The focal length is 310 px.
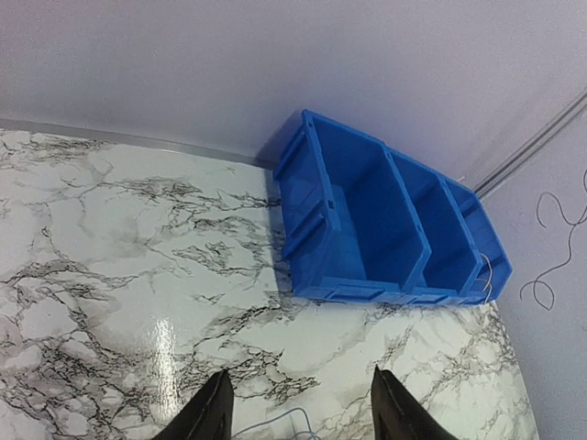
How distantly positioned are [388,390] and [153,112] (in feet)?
1.377

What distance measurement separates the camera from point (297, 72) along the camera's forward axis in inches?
14.74

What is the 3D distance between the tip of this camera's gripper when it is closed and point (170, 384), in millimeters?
215

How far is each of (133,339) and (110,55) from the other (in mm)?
318

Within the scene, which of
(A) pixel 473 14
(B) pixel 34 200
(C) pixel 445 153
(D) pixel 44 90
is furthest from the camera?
(C) pixel 445 153

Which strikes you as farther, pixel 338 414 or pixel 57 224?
pixel 338 414

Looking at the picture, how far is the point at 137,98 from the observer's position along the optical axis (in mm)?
344

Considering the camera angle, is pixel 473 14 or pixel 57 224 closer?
pixel 57 224

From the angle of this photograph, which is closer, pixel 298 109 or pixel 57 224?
pixel 57 224

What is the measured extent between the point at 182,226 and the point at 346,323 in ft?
0.784

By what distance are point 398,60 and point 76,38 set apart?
42.0 centimetres

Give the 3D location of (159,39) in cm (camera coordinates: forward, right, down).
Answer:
(28.8, -16.2, -21.5)

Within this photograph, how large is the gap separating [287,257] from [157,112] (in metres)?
0.263

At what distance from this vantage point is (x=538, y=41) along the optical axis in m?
0.361

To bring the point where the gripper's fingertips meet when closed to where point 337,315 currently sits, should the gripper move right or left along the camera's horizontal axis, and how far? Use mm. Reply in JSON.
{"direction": "right", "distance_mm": 49}

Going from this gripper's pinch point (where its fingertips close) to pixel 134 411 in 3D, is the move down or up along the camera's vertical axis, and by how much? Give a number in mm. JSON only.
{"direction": "down", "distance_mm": 110}

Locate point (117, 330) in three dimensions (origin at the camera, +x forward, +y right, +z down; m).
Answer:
(0.247, -0.171, 0.098)

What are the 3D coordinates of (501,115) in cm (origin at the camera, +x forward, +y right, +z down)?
(51.2, 41.2, -22.7)

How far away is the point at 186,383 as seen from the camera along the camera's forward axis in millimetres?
253

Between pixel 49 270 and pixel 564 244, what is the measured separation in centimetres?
92.7

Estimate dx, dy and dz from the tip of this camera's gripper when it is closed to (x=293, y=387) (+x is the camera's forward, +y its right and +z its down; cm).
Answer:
(21.0, -0.7, 12.0)

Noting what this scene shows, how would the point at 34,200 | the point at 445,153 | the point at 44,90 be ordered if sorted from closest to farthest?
the point at 34,200 → the point at 44,90 → the point at 445,153

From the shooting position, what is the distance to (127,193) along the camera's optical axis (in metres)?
0.330

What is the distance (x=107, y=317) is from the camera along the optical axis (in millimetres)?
247

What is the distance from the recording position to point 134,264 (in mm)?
290

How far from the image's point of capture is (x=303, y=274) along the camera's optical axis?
0.347 meters

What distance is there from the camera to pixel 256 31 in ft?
1.025
